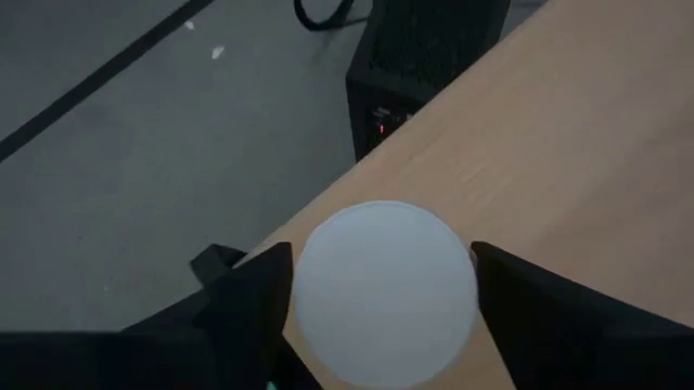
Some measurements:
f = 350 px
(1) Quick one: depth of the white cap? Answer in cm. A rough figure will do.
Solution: Looks like 8 centimeters.
